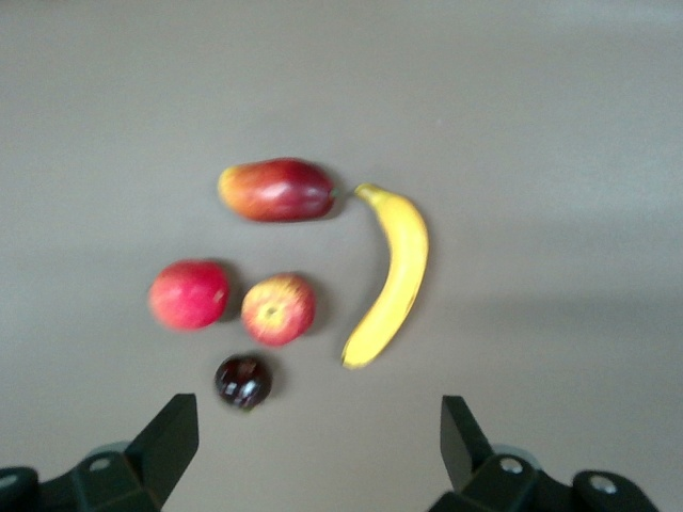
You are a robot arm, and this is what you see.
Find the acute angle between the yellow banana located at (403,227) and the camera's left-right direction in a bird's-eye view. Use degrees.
86
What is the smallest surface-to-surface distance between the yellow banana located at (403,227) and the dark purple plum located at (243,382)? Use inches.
3.1
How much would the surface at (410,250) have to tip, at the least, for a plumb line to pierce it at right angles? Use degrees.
12
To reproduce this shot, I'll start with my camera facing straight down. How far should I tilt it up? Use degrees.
11
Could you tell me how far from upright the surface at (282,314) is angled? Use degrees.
80
